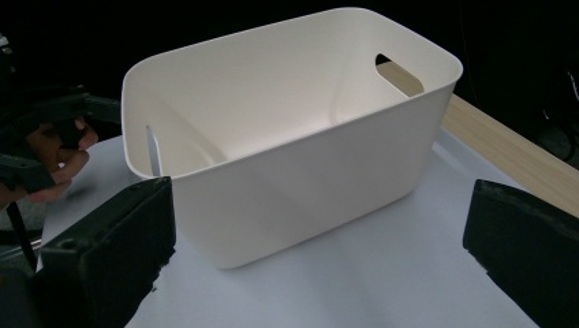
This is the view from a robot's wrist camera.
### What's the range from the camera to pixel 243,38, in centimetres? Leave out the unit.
31.3

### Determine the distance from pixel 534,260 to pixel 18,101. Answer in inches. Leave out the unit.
15.0

